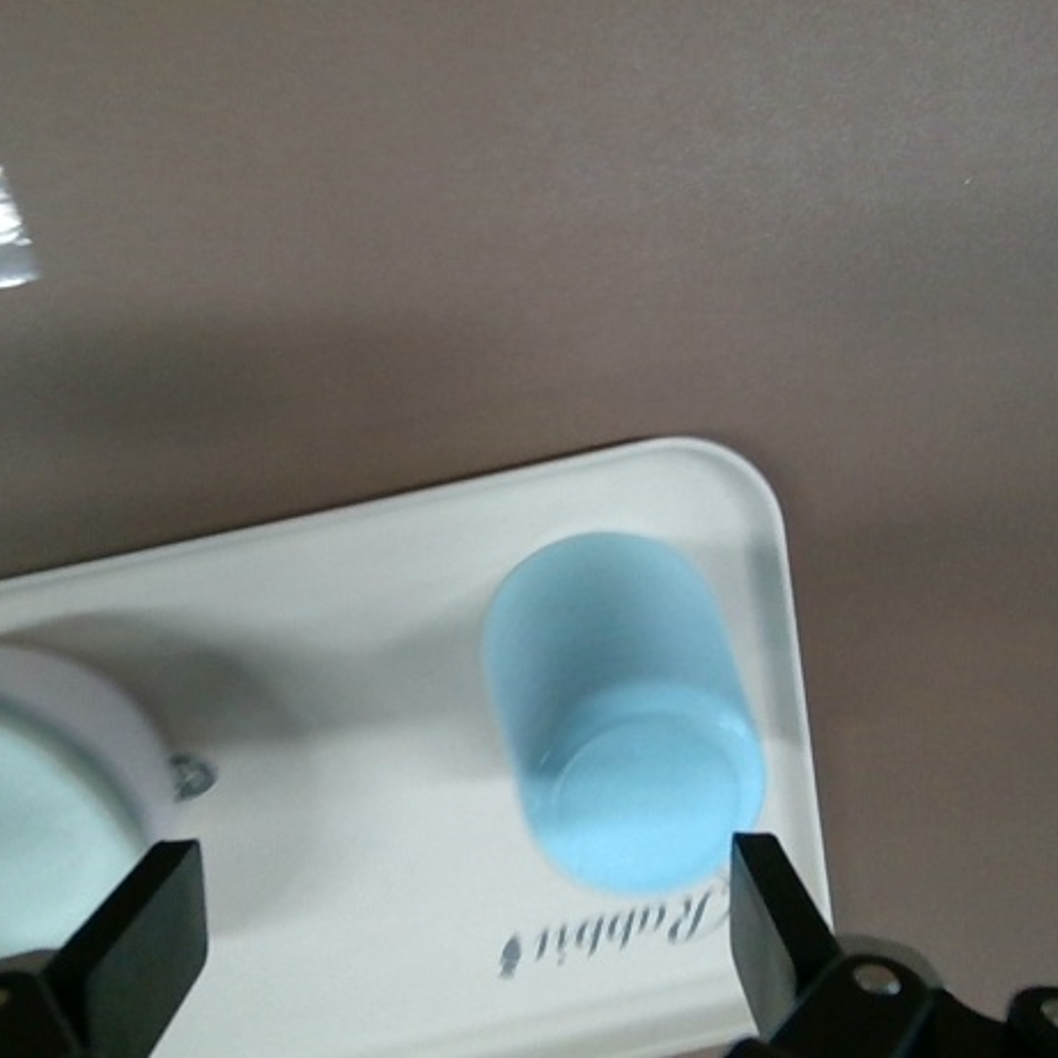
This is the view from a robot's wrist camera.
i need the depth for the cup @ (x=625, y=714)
approximately 0.196 m

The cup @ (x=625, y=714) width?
approximately 0.058 m

